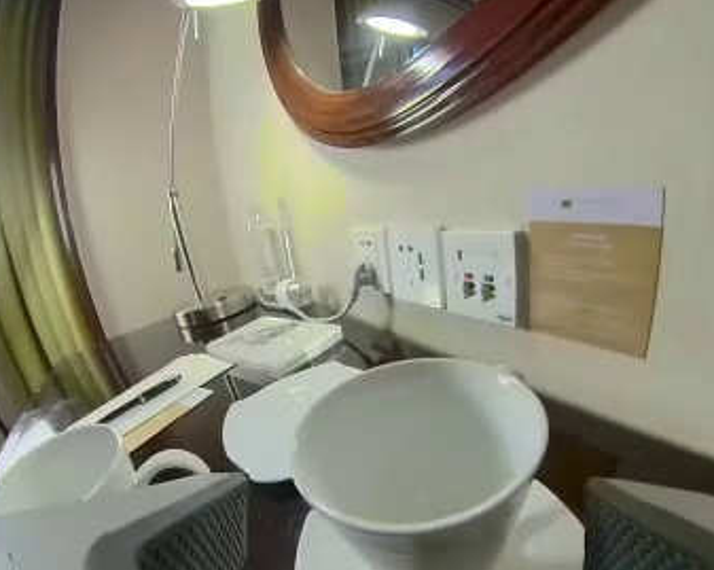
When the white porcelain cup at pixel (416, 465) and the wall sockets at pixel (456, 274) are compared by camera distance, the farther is the wall sockets.
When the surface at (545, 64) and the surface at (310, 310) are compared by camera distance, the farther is the surface at (310, 310).
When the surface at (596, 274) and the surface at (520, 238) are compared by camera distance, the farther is the surface at (520, 238).
